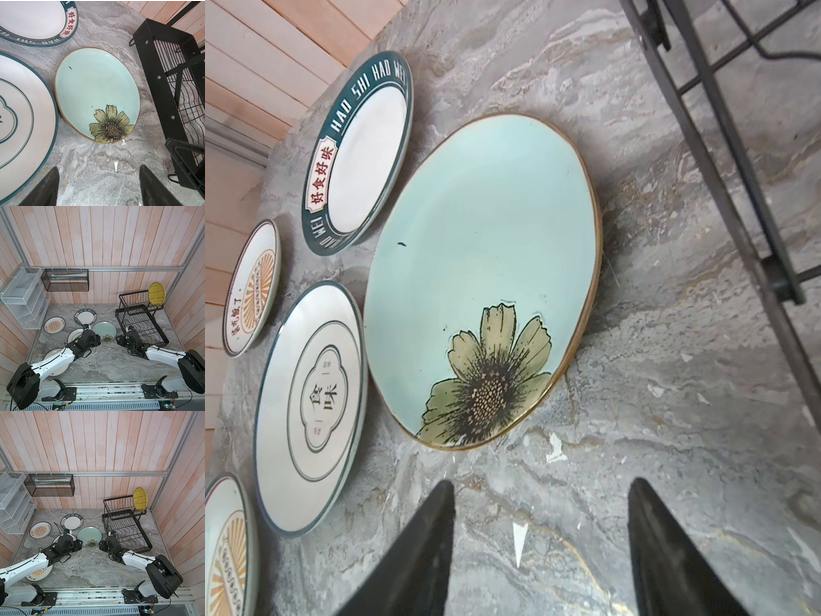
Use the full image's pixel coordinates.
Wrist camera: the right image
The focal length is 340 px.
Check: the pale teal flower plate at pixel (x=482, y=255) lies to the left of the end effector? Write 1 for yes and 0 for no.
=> 1
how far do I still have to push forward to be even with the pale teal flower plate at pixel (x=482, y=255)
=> Close to 15.9 centimeters.
